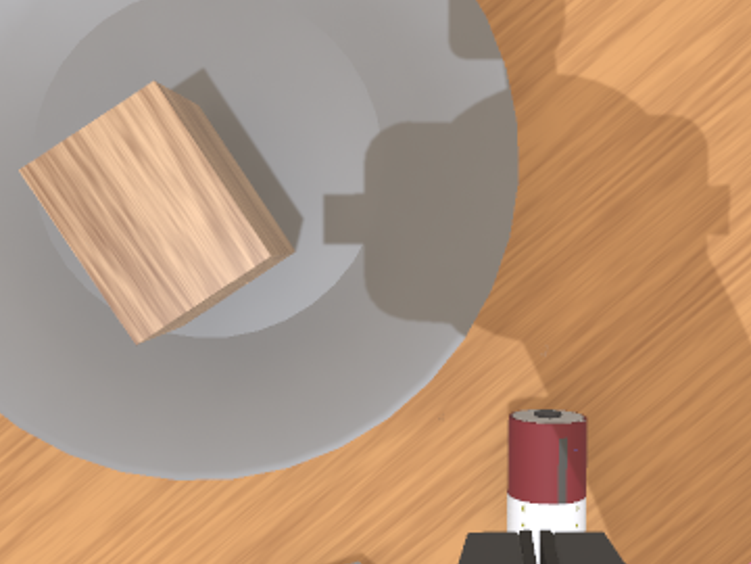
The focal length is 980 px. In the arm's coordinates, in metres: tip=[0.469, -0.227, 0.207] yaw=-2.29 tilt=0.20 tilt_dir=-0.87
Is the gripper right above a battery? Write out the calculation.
Battery: pixel (547, 473)
Spot straight below the gripper: (461, 344)
Error right in the image ≈ 0.026 m
Error up in the image ≈ -0.039 m
Image right, in the arm's axes = (cos(yaw), sin(yaw)) = (cos(-2.29), sin(-2.29)) = (-0.659, -0.752)
Image up, in the arm's axes = (-sin(yaw), cos(yaw)) = (0.752, -0.659)
Move = error right · image right + error up · image up = 0.026 · (-0.659, -0.752) + (-0.039) · (0.752, -0.659) = (-0.046, 0.006) m
Target = tip + move = (0.469, -0.227) + (-0.046, 0.006) = (0.423, -0.221) m
Length of the move = √((-0.046)² + 0.006²) = 0.046 m
Lined up (within 0.02 m)? 0.046 ≥ 0.02, so no
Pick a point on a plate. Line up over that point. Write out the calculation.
Plate: pixel (295, 92)
Spot straight below the gripper: (461, 344)
Error right in the image ≈ -0.055 m
Error up in the image ≈ 0.085 m
Image right, in the arm's axes = (cos(yaw), sin(yaw)) = (cos(-2.29), sin(-2.29)) = (-0.659, -0.752)
Image up, in the arm's axes = (-sin(yaw), cos(yaw)) = (0.752, -0.659)
Move = error right · image right + error up · image up = -0.055 · (-0.659, -0.752) + 0.085 · (0.752, -0.659) = (0.100, -0.015) m
Target = tip + move = (0.469, -0.227) + (0.100, -0.015) = (0.569, -0.242) m
Length of the move = √(0.100² + (-0.015)²) = 0.101 m
Lined up to begin with (within 0.02 m)? 0.101 ≥ 0.02, so no
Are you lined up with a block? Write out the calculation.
Block: pixel (157, 212)
Spot straight below the gripper: (461, 344)
Error right in the image ≈ -0.087 m
Error up in the image ≈ 0.045 m
Image right, in the arm's axes = (cos(yaw), sin(yaw)) = (cos(-2.29), sin(-2.29)) = (-0.659, -0.752)
Image up, in the arm's axes = (-sin(yaw), cos(yaw)) = (0.752, -0.659)
Move = error right · image right + error up · image up = -0.087 · (-0.659, -0.752) + 0.045 · (0.752, -0.659) = (0.091, 0.036) m
Target = tip + move = (0.469, -0.227) + (0.091, 0.036) = (0.560, -0.191) m
Length of the move = √(0.091² + 0.036²) = 0.098 m
Lined up (within 0.02 m)? 0.098 ≥ 0.02, so no
